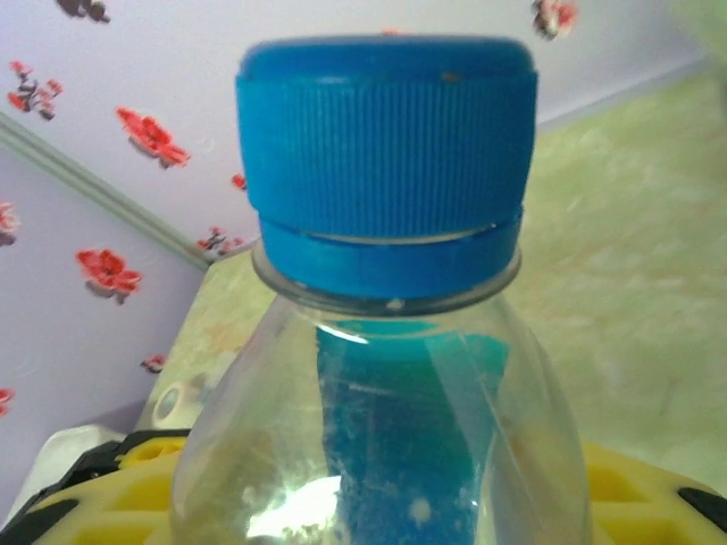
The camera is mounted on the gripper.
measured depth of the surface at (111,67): 59 centimeters.
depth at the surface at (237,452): 8 centimeters.
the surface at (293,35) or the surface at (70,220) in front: The surface at (293,35).
